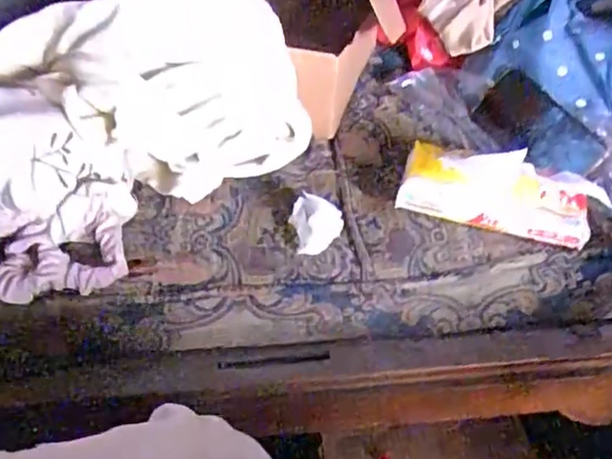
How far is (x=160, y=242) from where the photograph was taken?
566mm

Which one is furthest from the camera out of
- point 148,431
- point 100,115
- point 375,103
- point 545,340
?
point 375,103

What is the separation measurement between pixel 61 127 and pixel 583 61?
1.824 ft

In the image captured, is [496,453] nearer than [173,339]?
No

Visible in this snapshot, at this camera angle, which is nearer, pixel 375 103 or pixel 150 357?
pixel 150 357

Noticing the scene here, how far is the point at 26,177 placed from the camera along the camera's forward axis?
49.3 cm

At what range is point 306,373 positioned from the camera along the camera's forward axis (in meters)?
0.546

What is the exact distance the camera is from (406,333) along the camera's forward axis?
56.6 centimetres

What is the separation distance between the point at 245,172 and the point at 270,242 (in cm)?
7.7

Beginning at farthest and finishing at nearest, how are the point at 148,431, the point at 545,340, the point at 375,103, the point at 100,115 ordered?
the point at 375,103 → the point at 545,340 → the point at 100,115 → the point at 148,431

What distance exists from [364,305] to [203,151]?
204 mm

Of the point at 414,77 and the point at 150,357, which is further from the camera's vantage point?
the point at 414,77

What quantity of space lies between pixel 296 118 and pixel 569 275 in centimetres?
28.9

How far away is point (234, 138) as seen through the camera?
569 mm

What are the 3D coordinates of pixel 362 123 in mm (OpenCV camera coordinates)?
(65, -121, 708)

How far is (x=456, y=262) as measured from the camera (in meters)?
0.571

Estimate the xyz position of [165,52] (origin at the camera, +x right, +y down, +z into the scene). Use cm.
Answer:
(-13.0, -16.4, 57.6)

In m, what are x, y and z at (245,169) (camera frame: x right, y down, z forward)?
(-0.058, -0.057, 0.596)

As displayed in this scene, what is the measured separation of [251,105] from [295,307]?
18.7 centimetres

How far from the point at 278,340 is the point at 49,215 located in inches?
8.53

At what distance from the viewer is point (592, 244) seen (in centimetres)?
57.6

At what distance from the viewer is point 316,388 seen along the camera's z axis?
21.61 inches

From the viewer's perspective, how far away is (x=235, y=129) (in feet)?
1.854
